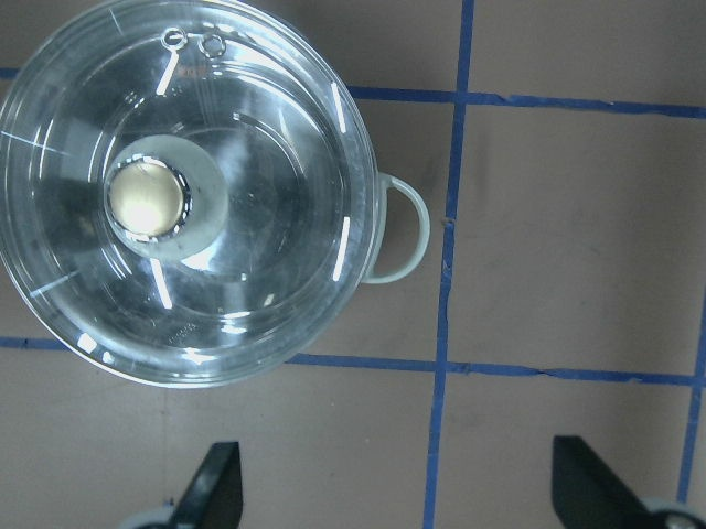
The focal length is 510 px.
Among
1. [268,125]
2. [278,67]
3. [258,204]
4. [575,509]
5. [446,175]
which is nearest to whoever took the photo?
[575,509]

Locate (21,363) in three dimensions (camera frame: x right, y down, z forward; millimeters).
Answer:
(-312, 94, 468)

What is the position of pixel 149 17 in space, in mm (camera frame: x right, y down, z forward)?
(-131, -153, 318)

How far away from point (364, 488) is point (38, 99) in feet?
1.34

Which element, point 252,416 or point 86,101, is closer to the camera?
point 86,101

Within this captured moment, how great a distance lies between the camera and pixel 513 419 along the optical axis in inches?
18.49

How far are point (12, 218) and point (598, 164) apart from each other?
449 mm

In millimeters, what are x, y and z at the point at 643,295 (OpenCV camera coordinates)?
(255, 31, 456)

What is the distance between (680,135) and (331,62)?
308 millimetres

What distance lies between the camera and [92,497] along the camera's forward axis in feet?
1.58

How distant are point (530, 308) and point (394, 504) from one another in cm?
22.3

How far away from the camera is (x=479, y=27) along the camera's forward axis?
0.43 meters

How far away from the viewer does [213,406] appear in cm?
47.0

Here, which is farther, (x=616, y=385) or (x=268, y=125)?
(x=616, y=385)

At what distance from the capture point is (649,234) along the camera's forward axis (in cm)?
45.0

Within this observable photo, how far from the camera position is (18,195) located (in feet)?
1.06

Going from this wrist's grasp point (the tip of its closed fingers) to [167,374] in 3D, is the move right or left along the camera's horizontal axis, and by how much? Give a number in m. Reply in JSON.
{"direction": "left", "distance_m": 0.136}

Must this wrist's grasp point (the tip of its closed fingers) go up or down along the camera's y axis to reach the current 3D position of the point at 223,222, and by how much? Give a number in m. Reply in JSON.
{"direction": "up", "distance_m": 0.082}

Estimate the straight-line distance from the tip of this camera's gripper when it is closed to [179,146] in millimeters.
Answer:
200

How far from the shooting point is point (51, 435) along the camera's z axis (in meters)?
0.47

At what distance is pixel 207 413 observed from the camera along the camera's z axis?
47.1 centimetres

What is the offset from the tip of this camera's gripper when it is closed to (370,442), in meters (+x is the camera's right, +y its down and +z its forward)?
(-0.001, 0.108, 0.313)

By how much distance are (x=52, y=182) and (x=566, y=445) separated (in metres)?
0.34

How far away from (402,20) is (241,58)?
0.16m

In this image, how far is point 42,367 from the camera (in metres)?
0.47

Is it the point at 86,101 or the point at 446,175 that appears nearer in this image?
the point at 86,101

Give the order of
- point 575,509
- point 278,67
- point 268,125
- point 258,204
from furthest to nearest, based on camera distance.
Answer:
point 258,204 → point 268,125 → point 278,67 → point 575,509
